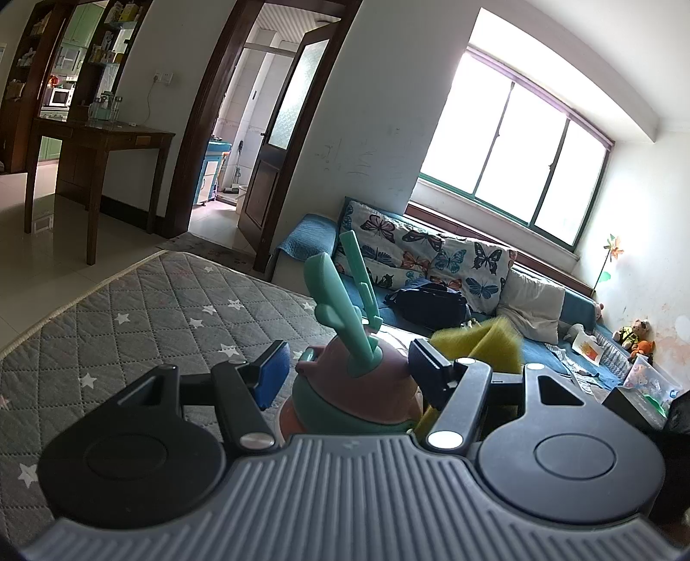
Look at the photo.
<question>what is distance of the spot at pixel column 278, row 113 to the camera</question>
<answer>I'd estimate 251.9 cm.</answer>
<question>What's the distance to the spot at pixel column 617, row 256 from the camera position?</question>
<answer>209.3 cm or so.</answer>
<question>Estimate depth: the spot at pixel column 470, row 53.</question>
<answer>About 227.8 cm.</answer>
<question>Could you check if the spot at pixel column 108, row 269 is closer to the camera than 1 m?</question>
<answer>nope</answer>
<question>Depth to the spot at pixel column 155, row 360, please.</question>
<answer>The spot at pixel column 155, row 360 sits about 30.7 cm away.</answer>
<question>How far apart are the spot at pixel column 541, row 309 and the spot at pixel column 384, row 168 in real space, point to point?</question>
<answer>Roughly 142.8 cm in a straight line.</answer>
